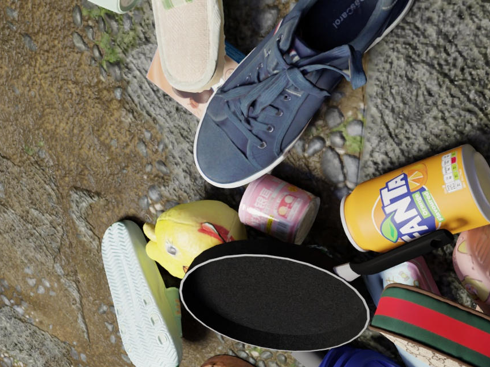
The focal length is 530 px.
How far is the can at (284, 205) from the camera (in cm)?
61.9
